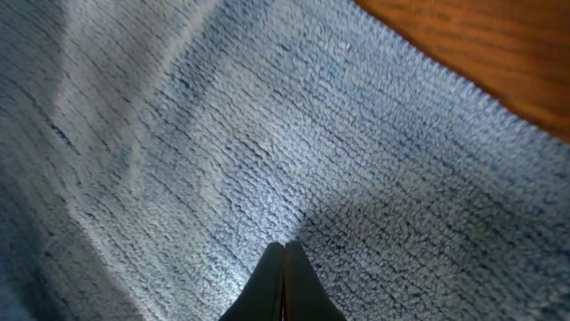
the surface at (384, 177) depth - 10.0 centimeters.
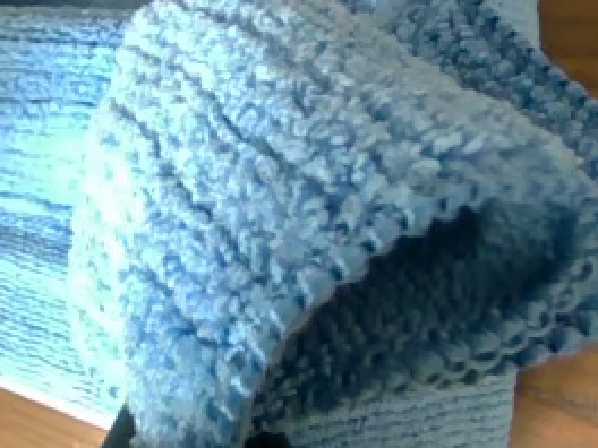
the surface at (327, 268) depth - 7.7 centimeters.
